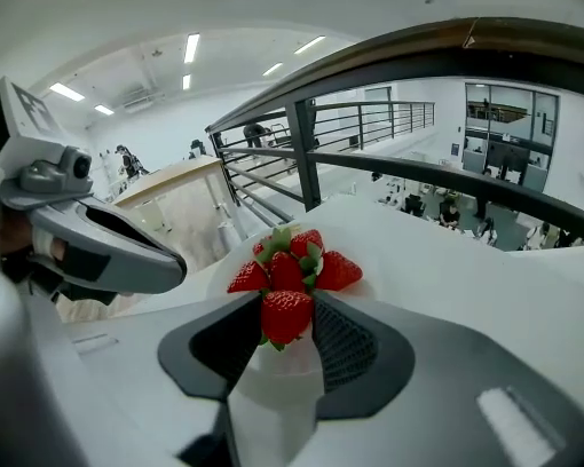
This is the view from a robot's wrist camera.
the spot at (411, 263) or the spot at (188, 258) farther away	the spot at (188, 258)
the spot at (353, 224) → the spot at (231, 262) length	146 mm
the spot at (231, 262) camera range	186 mm
the spot at (176, 173) → the spot at (424, 151) length	7741 mm
how much farther the spot at (424, 151) is than the spot at (353, 224)	5028 mm
farther from lens, the spot at (356, 259) or the spot at (176, 173)	the spot at (176, 173)
Euclidean distance the spot at (411, 263) to the spot at (188, 258)	1788 mm
